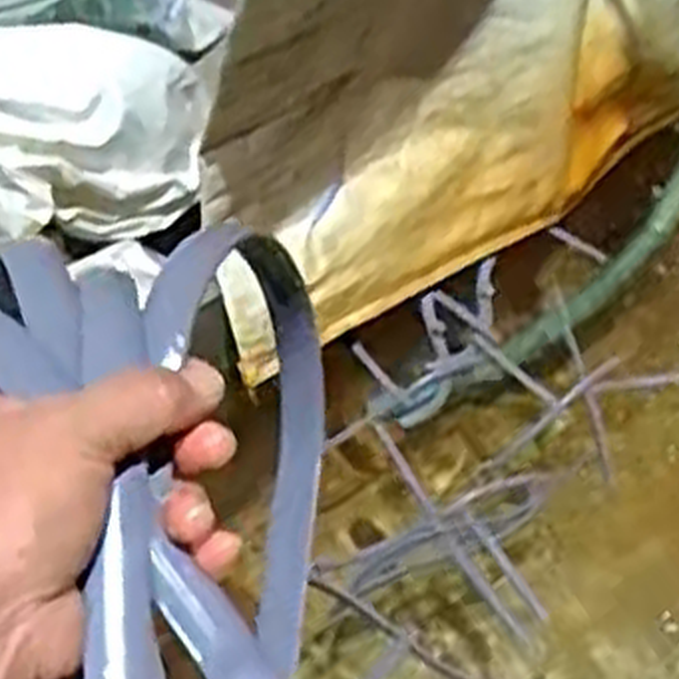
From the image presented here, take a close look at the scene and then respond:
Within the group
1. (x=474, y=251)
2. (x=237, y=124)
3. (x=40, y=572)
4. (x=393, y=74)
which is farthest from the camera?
(x=474, y=251)

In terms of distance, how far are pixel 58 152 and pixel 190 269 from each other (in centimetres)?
62.8

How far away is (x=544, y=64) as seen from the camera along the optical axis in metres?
0.84

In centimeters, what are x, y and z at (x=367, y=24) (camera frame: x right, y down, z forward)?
(1.6, -18.0, 72.3)

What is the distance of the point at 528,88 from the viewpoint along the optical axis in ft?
2.79

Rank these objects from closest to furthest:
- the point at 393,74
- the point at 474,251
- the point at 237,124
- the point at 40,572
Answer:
the point at 40,572 < the point at 237,124 < the point at 393,74 < the point at 474,251

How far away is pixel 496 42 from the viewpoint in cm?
82.3

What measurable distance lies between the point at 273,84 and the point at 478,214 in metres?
0.22

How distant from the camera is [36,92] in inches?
40.38

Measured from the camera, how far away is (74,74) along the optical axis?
102.6 cm

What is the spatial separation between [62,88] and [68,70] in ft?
0.06

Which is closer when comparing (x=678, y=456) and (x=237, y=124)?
(x=237, y=124)

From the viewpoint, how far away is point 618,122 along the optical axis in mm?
957

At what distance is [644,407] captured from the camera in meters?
0.82

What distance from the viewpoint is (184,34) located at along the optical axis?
1.33 m

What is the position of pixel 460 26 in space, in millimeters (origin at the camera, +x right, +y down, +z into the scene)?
(77, -198, 802)

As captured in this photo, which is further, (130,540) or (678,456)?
(678,456)

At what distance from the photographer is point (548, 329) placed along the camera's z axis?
92.2 centimetres

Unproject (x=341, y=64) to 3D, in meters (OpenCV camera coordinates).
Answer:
(0.001, -0.161, 0.740)

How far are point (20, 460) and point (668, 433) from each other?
54.6 cm

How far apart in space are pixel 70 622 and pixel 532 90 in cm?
59.5

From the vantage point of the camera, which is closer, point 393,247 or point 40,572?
point 40,572

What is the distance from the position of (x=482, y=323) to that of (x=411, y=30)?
224 millimetres
